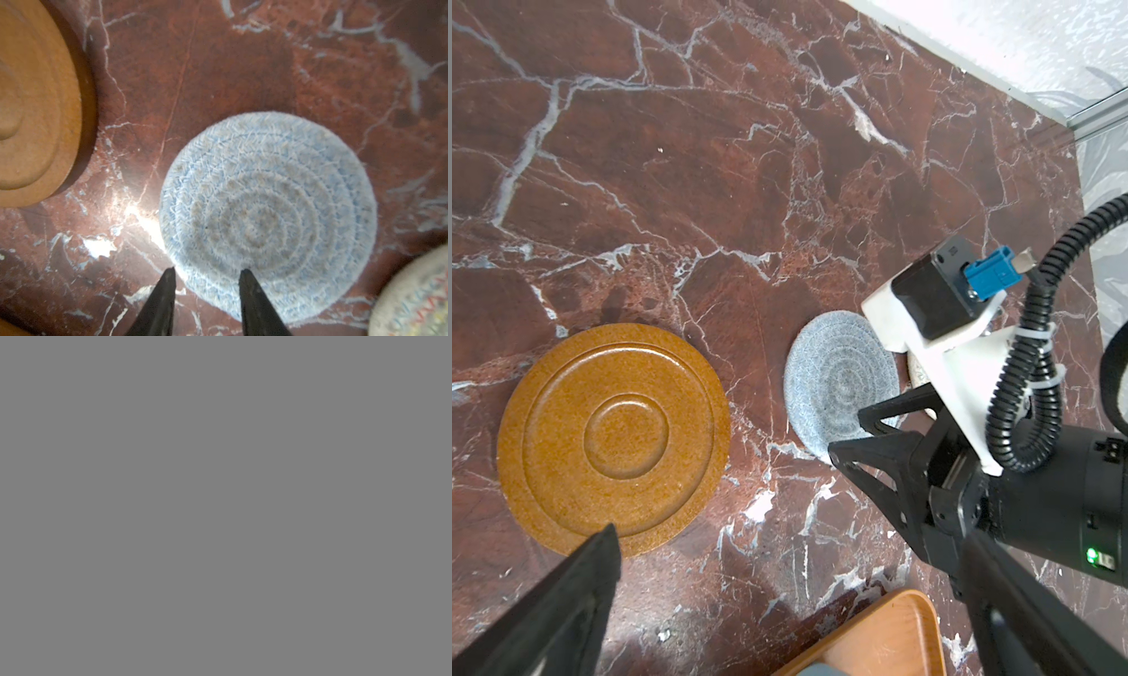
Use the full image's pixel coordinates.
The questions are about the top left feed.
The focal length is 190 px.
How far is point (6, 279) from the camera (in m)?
0.136
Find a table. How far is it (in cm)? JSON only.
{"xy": [233, 58], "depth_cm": 8.5}
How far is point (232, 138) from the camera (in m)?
0.087
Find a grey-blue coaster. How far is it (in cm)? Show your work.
Pixel: (268, 215)
Edge pixels: (158, 211), (377, 221)
Span in the image = sqrt((377 - 158)^2 + (221 - 211)^2) = 219 px
Physical span: about 10.4 cm
Distance from the camera = focal length * physical span / span in the image = 190 * 10.4 / 219 = 9.0 cm
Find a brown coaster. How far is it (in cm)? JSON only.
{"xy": [1, 96], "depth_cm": 9.7}
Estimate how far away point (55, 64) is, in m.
0.086
